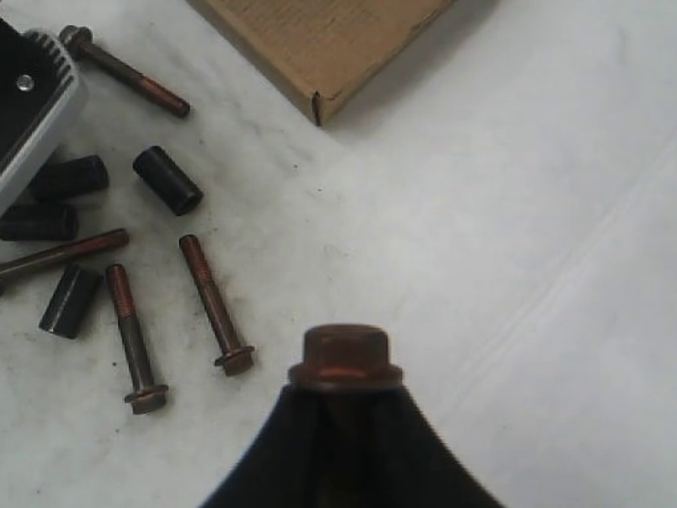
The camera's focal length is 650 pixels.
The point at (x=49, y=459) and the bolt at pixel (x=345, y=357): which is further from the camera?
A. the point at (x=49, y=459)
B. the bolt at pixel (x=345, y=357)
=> A.
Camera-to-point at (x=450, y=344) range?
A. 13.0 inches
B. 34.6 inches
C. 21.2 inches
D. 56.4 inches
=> A.
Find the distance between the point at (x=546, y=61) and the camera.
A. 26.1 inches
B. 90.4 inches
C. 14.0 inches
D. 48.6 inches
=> C.
